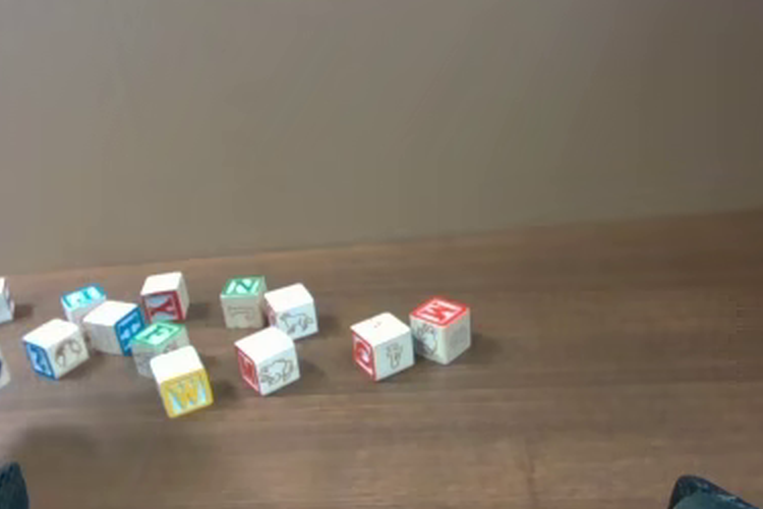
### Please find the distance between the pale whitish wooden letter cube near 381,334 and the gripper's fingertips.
13.2 inches

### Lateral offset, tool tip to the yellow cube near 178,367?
left 4.3 inches

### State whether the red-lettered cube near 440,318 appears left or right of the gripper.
right

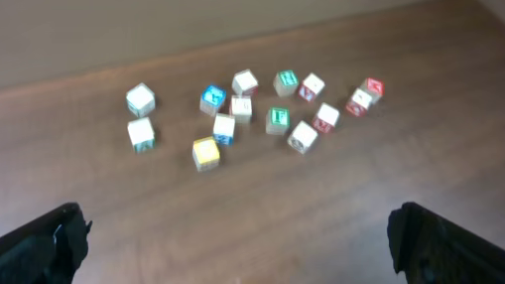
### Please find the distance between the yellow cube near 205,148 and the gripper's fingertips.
14.0 inches

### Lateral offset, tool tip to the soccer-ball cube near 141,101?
left 5.9 inches

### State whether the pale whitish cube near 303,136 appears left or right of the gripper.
right

